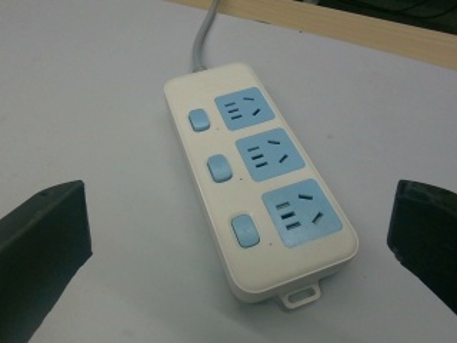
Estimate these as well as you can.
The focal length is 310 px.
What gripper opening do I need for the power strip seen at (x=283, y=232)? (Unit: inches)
About 2.8in across.
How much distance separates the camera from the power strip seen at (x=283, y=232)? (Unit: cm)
Approximately 16.5cm.
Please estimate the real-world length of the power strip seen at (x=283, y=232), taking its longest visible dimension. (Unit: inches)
It's 6.9in long.
